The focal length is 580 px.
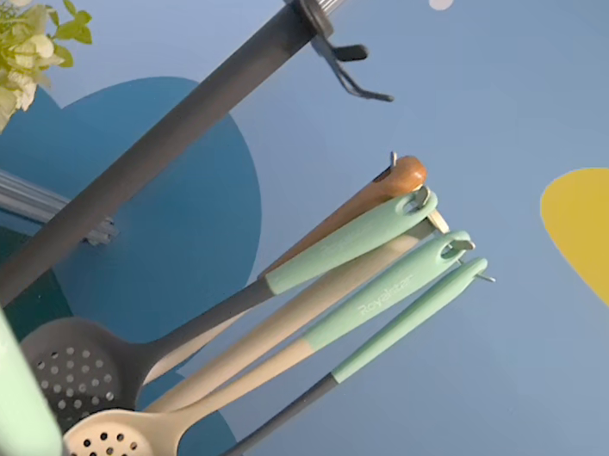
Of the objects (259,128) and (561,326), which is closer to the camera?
(561,326)

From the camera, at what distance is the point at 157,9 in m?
0.61

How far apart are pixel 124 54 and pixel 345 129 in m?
0.28

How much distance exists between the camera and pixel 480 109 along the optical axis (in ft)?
2.33

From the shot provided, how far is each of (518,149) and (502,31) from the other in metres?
0.12

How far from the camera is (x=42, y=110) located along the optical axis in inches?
23.91

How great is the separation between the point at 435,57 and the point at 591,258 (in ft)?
0.81

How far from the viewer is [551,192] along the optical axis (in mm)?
684

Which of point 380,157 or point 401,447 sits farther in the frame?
point 380,157

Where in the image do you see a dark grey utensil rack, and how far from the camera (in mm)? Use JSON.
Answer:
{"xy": [200, 100], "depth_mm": 273}

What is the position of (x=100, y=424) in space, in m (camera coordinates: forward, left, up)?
(0.370, 0.137, -0.126)

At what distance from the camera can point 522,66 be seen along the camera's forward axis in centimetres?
70.8

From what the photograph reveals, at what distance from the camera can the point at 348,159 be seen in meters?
0.73

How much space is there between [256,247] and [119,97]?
0.24 meters

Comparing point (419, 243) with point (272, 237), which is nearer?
point (419, 243)

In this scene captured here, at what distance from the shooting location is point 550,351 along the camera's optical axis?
0.66 meters

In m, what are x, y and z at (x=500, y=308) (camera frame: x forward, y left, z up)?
(0.678, -0.183, -0.078)

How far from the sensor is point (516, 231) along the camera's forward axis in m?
0.69
